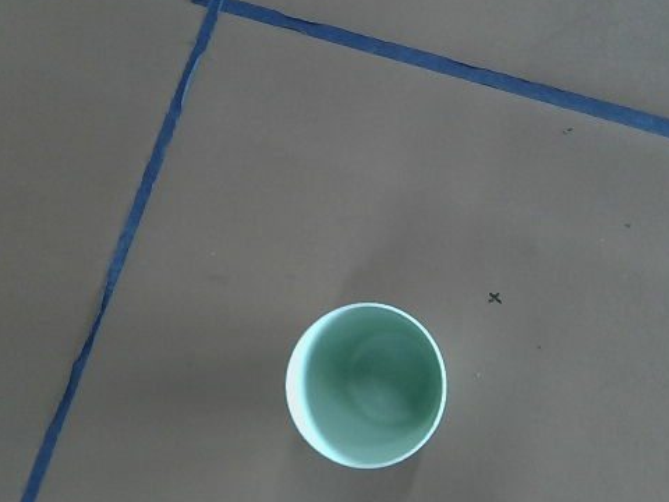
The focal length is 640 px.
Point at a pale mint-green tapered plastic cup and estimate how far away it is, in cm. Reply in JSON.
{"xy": [365, 370], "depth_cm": 38.3}
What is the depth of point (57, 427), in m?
0.420
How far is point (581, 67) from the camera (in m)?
0.378
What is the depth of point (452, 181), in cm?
38.6
